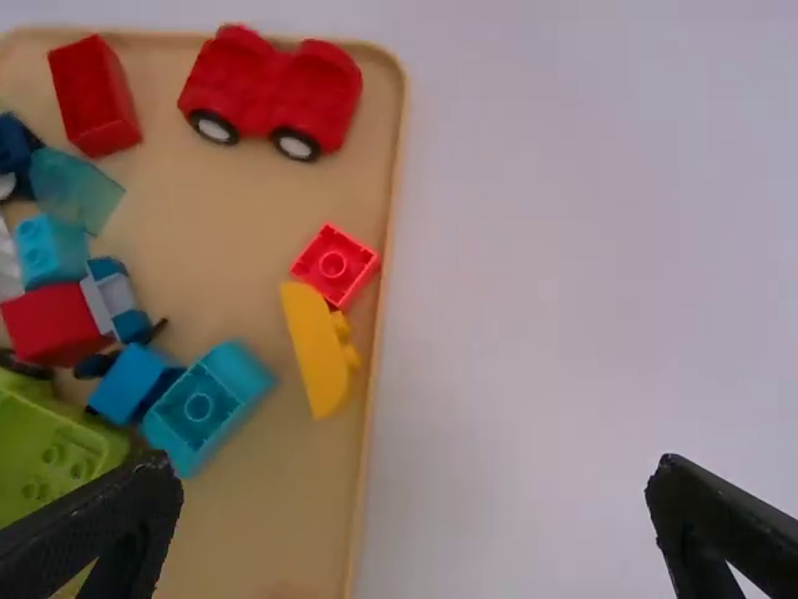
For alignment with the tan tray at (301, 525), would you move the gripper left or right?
left
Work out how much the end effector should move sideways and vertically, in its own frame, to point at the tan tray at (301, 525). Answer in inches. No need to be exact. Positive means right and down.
[-2, 5]
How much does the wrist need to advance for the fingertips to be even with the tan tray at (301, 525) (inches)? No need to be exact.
4
